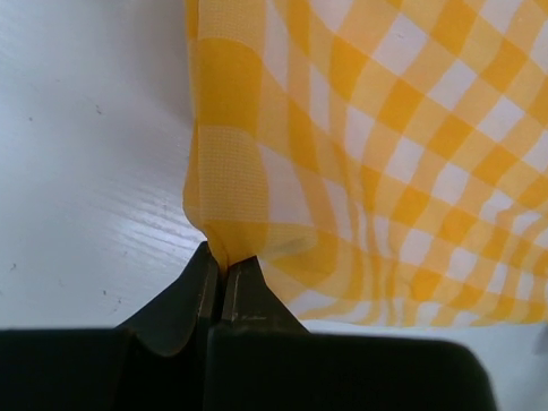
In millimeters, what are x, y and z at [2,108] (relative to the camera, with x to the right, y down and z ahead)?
(-118, -43, 185)

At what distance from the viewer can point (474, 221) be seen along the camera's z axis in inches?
13.48

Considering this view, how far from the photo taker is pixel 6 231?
0.699 feet

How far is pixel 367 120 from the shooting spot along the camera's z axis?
0.255 m

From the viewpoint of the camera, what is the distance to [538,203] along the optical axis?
14.22 inches

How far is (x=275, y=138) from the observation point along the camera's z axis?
0.204m

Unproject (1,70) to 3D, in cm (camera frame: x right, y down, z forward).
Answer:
(-11.4, -5.7, 17.8)

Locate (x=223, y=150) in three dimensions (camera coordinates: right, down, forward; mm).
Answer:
(-16, -17, 138)

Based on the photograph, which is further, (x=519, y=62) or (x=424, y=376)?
(x=519, y=62)

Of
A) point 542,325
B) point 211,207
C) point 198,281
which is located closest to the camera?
point 198,281

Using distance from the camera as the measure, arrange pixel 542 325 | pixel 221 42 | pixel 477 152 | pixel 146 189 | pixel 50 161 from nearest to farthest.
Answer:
pixel 221 42 < pixel 50 161 < pixel 146 189 < pixel 477 152 < pixel 542 325

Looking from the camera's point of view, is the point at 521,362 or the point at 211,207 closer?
the point at 211,207

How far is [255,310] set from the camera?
89 millimetres

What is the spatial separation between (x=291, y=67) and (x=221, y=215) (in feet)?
0.337

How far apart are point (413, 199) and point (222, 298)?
226mm

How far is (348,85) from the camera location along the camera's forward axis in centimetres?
23.8

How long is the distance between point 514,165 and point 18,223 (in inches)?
12.67

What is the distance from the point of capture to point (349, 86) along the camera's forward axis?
0.239m

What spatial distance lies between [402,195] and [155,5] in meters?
0.189

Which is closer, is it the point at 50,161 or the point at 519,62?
the point at 50,161

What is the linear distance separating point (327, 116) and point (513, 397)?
0.530 m

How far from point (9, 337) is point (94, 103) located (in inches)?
7.38

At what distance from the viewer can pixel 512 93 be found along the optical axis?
0.951 ft
